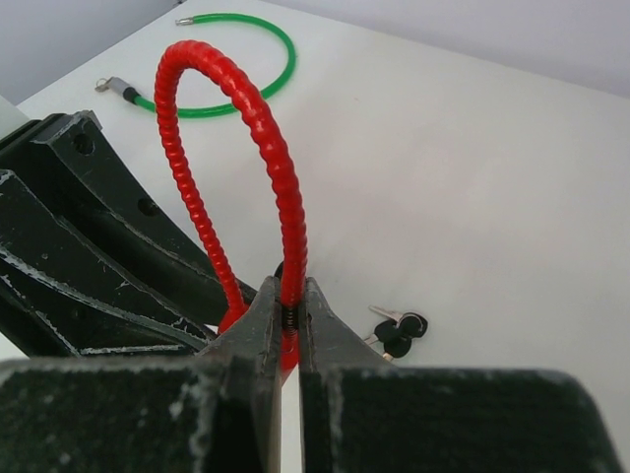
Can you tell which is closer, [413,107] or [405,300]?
[405,300]

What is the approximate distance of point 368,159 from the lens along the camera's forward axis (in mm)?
523

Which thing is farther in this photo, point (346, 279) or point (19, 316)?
point (346, 279)

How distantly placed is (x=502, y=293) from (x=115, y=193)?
36.3 centimetres

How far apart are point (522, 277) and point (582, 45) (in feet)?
1.189

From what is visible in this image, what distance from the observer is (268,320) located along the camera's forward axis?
0.102 metres

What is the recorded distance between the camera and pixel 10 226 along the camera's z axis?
0.125m

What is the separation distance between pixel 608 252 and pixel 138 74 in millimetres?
673

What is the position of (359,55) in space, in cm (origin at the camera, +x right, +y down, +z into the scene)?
(6.8, -27.9, 65.8)

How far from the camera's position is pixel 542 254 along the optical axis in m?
0.432

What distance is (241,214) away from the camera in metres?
0.476

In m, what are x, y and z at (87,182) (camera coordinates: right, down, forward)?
(-0.081, -0.019, 0.145)

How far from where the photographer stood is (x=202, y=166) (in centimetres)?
52.6

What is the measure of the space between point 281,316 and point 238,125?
489 mm

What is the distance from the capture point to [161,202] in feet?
1.609

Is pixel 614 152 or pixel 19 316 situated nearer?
pixel 19 316

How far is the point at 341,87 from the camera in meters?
0.612
